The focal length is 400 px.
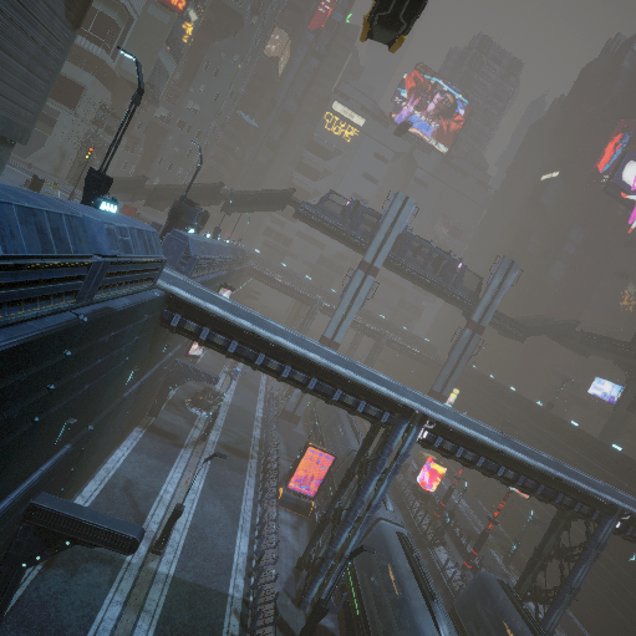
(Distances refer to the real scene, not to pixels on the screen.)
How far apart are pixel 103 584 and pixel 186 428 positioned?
15232 mm

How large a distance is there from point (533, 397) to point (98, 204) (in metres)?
83.0

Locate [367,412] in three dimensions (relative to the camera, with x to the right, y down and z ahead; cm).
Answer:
(246, 460, 1926)

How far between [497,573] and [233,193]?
42.9m

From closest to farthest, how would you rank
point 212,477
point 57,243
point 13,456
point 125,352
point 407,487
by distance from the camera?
point 57,243 → point 13,456 → point 125,352 → point 212,477 → point 407,487

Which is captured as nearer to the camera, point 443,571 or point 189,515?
point 189,515

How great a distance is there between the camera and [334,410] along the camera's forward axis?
4133 centimetres

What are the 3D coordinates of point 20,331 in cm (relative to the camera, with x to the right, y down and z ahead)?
(-555, 26, 783)

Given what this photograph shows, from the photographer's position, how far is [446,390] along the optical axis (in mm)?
44630

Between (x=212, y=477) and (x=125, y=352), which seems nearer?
(x=125, y=352)

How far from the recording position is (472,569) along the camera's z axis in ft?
105

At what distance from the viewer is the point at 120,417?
68.6 ft

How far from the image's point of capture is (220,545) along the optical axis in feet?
72.9

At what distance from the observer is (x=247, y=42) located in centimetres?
5792

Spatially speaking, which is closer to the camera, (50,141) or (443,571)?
(443,571)

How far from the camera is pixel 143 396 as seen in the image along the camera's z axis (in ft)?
82.7

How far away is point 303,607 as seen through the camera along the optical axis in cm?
2042

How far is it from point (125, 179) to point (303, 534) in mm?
35593

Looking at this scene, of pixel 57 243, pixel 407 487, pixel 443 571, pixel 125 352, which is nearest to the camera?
pixel 57 243

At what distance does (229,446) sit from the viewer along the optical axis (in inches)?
1292

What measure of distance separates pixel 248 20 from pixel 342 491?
210ft

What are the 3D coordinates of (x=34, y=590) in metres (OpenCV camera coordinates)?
(-10.65, 10.29, 15.81)

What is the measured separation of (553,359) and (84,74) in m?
83.1
